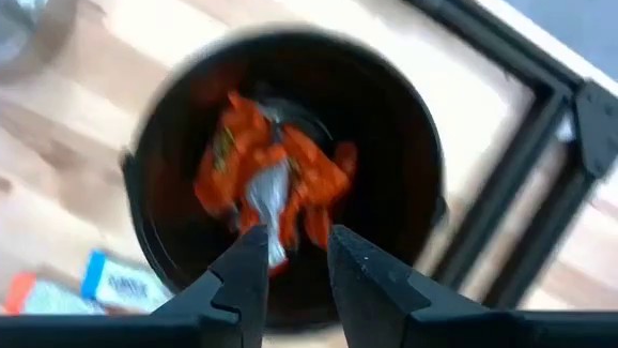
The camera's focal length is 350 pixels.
Distance from the claw tips to the black basket at (404,134) is estimated at 0.105 meters.
